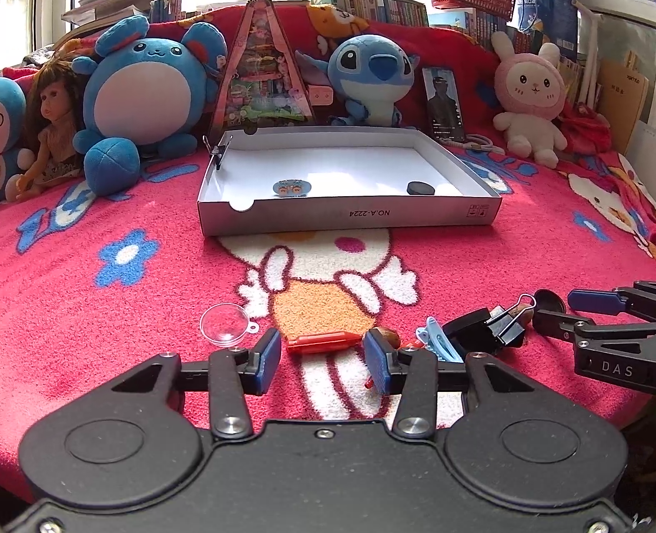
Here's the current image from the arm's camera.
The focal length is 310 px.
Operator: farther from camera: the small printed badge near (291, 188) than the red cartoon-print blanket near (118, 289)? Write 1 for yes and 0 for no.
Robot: 1
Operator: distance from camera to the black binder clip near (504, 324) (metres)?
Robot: Approximately 0.185 m
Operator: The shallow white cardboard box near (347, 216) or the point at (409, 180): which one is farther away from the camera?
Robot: The point at (409, 180)
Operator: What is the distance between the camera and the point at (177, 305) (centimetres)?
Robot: Approximately 20.1 cm
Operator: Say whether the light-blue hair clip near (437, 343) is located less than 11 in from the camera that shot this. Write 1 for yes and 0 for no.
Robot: 1
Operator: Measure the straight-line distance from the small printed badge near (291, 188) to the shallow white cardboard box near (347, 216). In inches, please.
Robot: Approximately 3.1 in
